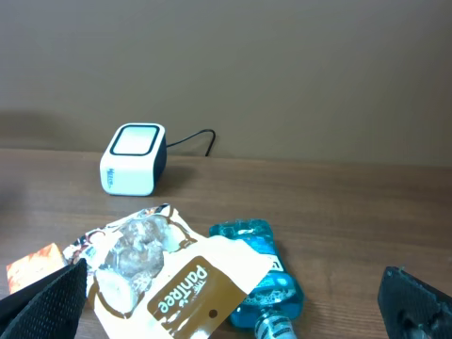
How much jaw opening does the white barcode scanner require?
4.1 inches
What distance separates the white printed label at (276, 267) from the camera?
12.0 inches
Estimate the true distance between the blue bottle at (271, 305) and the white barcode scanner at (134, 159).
12.5 inches
